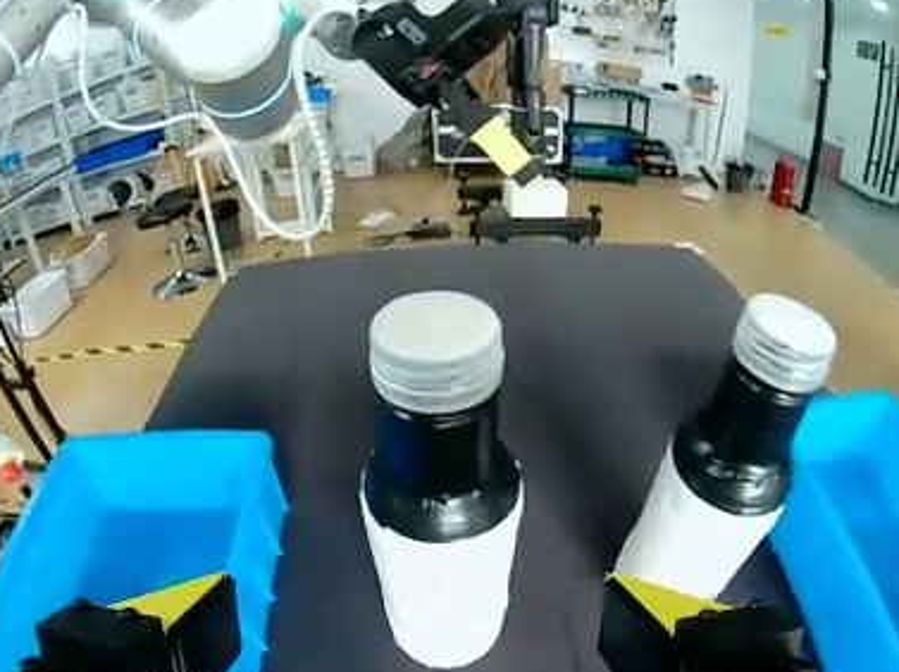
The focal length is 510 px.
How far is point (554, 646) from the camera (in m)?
0.260
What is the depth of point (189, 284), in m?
2.272
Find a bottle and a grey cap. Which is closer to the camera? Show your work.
Bottle: at (716, 499), depth ≈ 18.2 cm
Grey cap: at (435, 339), depth ≈ 14.3 cm
Compare the depths: 14.3 < 18.2
Answer: grey cap
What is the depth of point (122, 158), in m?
3.125
